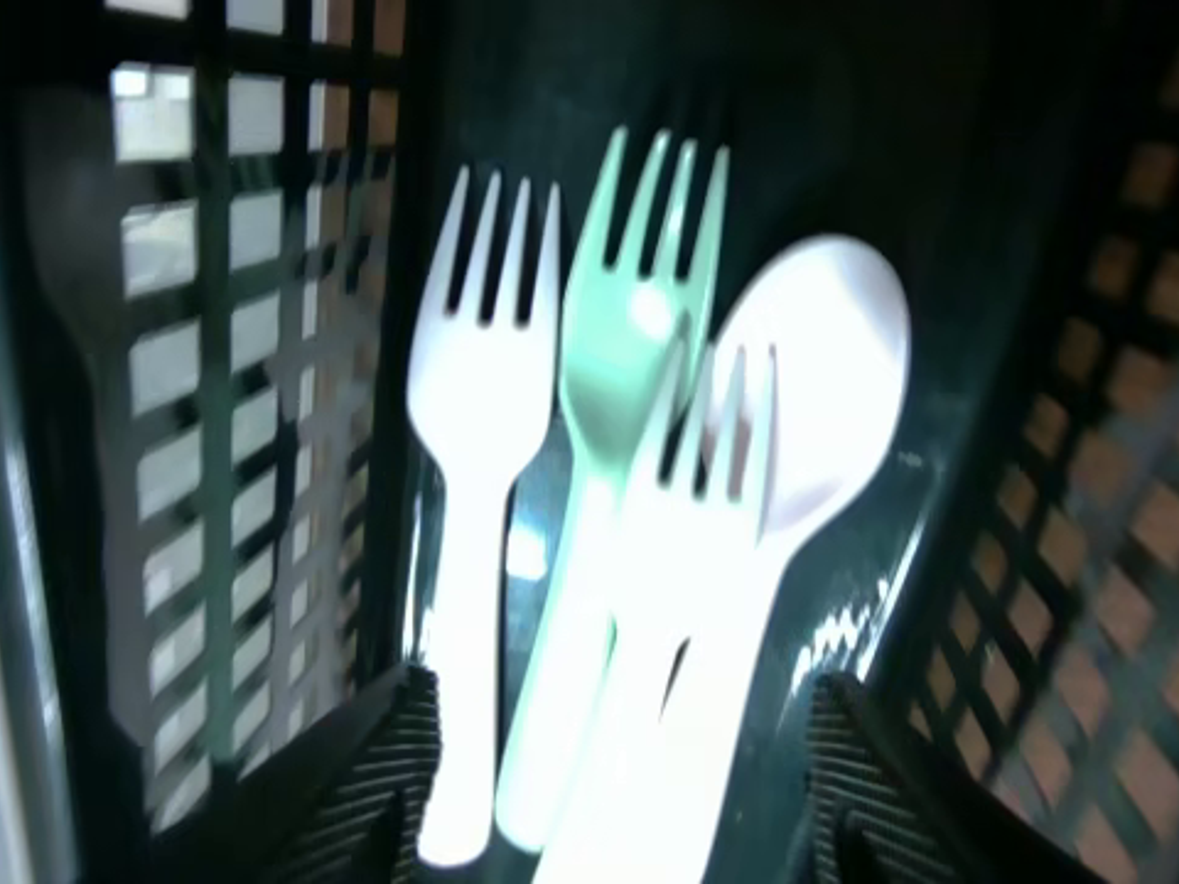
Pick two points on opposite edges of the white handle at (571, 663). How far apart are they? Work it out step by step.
Real size ≈ 1.5 cm
Edge pixels: (534, 654), (603, 671)
Size in the image = sqrt((603 - 534)^2 + (671 - 654)^2) = 71 px
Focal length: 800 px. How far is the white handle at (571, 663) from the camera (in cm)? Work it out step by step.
Distance from the camera = focal length * real size / size in the image = 800 * 1.5 / 71 = 16.9 cm
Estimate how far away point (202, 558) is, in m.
0.10
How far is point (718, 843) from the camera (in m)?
0.18
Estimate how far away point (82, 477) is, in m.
0.08
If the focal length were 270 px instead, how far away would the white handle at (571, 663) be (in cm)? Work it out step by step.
Distance from the camera = focal length * real size / size in the image = 270 * 1.5 / 71 = 5.7 cm
